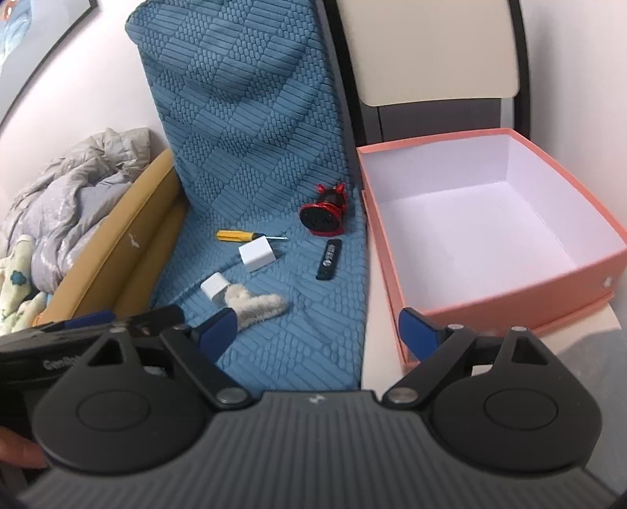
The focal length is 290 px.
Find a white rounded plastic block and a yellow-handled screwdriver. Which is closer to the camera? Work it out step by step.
White rounded plastic block: pixel (255, 253), depth ≈ 46.2 cm
Yellow-handled screwdriver: pixel (229, 235), depth ≈ 53.0 cm
Depths: 46.2 < 53.0
Closer to the camera: white rounded plastic block
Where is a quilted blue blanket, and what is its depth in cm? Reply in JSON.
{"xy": [240, 74], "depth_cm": 38.0}
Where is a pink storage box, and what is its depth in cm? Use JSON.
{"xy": [490, 239], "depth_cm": 38.8}
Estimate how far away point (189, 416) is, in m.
0.048
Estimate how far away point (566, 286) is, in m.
0.193
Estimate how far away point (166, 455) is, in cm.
3.7
